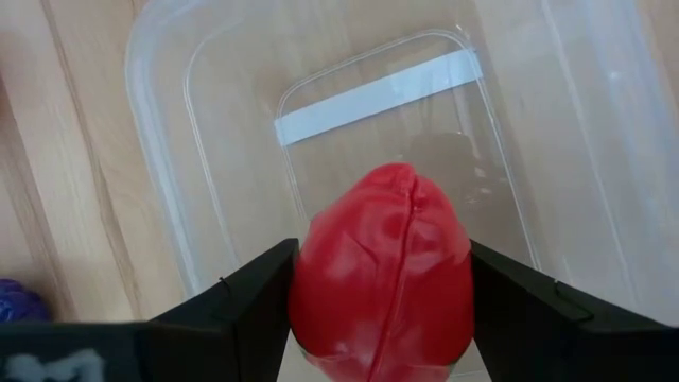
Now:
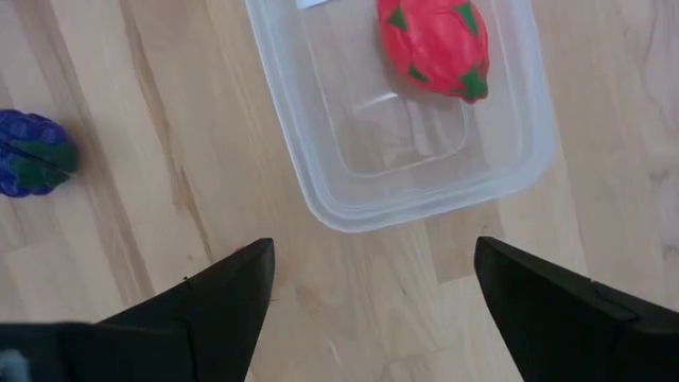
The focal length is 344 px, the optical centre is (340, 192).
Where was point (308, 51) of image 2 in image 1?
[297, 203]
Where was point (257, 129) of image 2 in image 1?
hidden
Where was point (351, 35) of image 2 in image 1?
[357, 180]
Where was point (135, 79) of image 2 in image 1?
[102, 232]
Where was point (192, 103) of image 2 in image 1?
[162, 264]
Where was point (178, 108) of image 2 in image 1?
[147, 269]
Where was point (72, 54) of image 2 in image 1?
[44, 203]
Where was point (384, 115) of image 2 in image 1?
hidden
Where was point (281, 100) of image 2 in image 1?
hidden
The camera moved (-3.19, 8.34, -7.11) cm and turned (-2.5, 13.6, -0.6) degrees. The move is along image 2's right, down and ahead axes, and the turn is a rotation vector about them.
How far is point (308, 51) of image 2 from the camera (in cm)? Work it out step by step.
Match in image 1: (297, 203)
Lens distortion: small
With the camera's turn undone = (297, 203) rotated by (2.5, -13.6, 0.6) degrees = (210, 187)
Disparity in y = 187 − 51 = 136 px
Pixels from centre = 187 − 192 = -5 px
Depth = (focal length × move down − pixels from centre × move ahead) / disparity = (344 × 8.34 − (-5) × (-7.11)) / 136 = (2868.96 − 35.55) / 136 = 2833.41 / 136 = 20.8 cm
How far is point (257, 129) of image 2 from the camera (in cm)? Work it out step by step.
Match in image 1: hidden, so can't triangulate
Depth ≈ 21.5 cm
